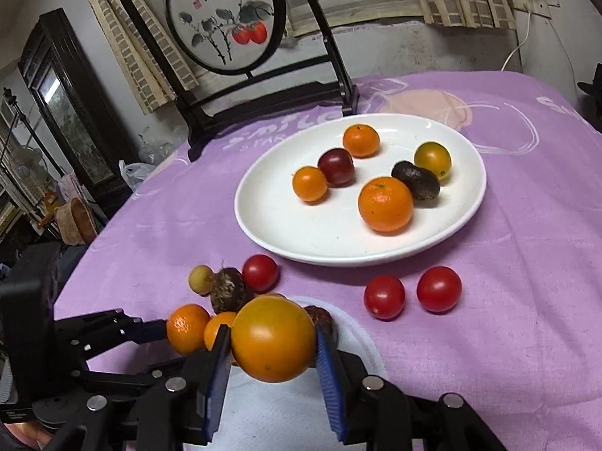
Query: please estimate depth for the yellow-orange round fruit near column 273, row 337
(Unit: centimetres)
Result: 10.6 centimetres.
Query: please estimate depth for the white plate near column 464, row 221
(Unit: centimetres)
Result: 15.7 centimetres.
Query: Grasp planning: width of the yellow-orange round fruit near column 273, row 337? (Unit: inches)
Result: Best guess: 1.4 inches.
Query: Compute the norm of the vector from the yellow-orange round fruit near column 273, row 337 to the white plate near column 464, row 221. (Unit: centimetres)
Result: That's roughly 15.3 centimetres.
